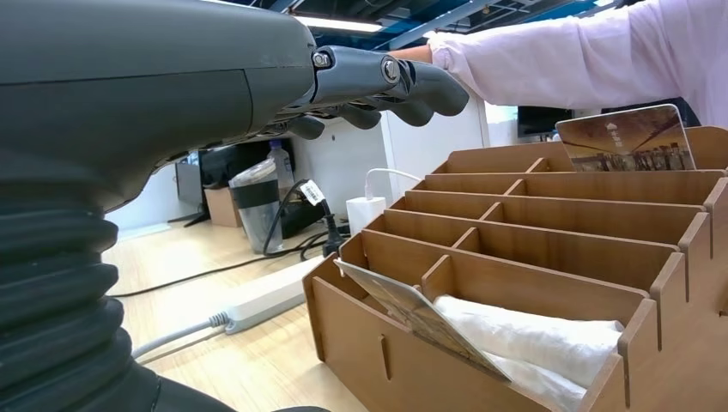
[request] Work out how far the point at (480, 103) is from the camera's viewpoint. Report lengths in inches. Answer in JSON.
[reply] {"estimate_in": 22.3}
